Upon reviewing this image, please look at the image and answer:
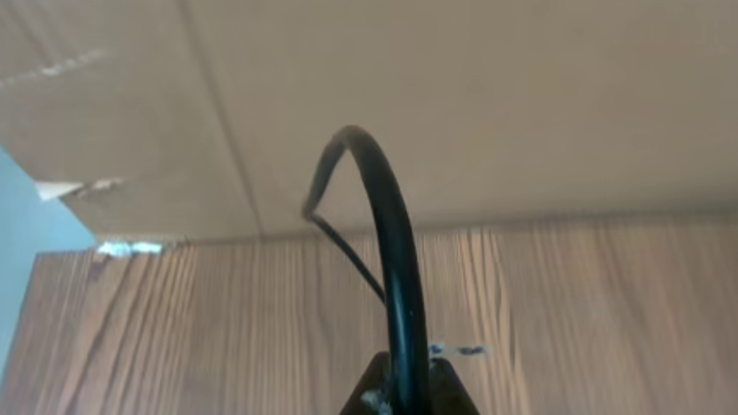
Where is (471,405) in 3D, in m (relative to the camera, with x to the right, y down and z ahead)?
(0.014, 0.027, 0.075)

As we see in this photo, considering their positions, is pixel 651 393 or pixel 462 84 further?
pixel 651 393

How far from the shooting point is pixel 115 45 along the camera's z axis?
331mm

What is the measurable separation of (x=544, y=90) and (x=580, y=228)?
0.694ft

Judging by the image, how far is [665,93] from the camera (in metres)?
0.393

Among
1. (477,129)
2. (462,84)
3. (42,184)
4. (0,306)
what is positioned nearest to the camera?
(462,84)

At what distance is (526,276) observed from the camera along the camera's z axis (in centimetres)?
51.9

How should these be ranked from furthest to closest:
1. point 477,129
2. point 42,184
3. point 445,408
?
point 42,184 → point 477,129 → point 445,408

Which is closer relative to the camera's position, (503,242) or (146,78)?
(146,78)

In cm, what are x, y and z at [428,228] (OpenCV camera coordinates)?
(5.9, 2.1, 54.6)

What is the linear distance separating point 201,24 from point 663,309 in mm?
457

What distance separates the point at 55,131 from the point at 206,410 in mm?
242

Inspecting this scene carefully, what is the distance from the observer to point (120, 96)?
14.52 inches

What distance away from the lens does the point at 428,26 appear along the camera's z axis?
32.7cm

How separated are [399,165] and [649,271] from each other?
27.4cm

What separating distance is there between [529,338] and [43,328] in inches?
16.51

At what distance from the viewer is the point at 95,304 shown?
1.680 ft

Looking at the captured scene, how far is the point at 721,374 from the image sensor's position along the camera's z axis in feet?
1.548

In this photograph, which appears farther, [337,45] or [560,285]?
[560,285]

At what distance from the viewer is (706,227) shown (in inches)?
21.38

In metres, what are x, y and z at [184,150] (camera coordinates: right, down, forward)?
(-0.134, -0.043, 0.420)

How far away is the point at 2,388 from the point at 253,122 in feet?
1.009

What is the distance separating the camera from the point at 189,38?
0.329 meters
